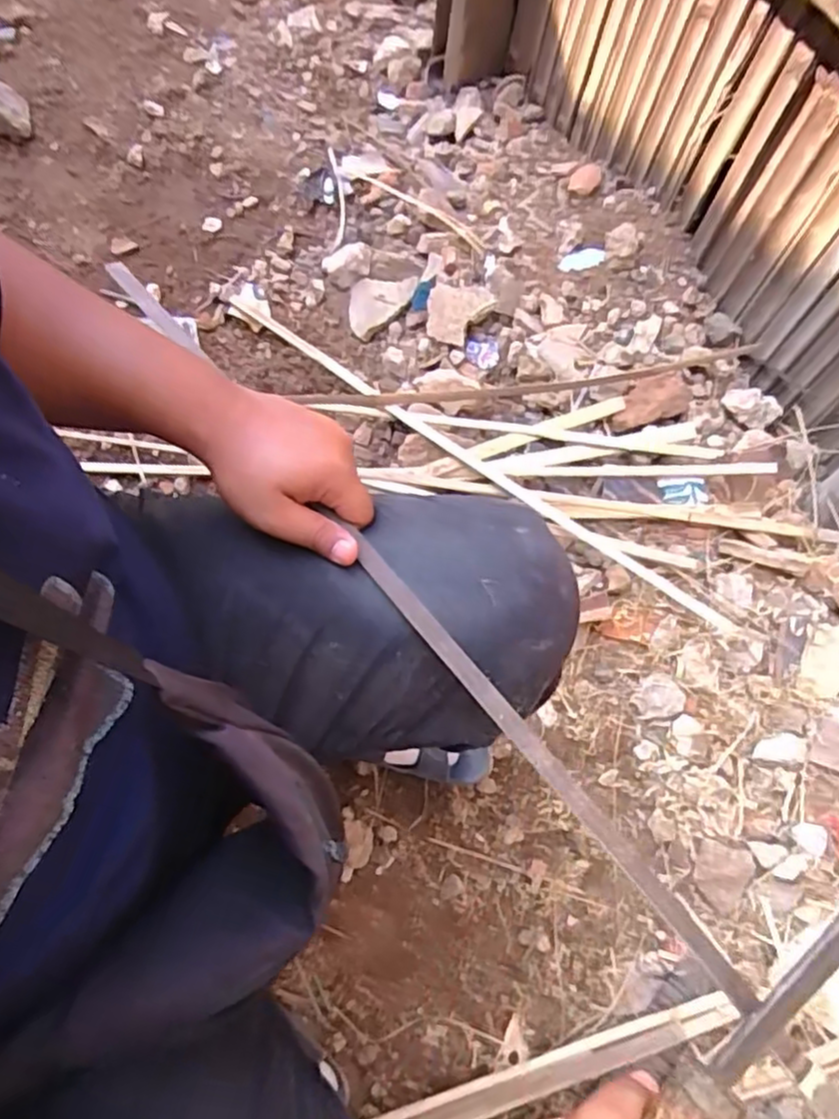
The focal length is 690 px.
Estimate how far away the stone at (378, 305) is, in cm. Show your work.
Edges: (350, 330), (416, 279)
True size ≈ 12.3 cm
Size in the image = √((416 − 350)² + (330 − 279)²) = 83 px
Distance from the camera = focal length × true size ÷ size in the image = 690 × 12.3 ÷ 83 = 102.3 cm
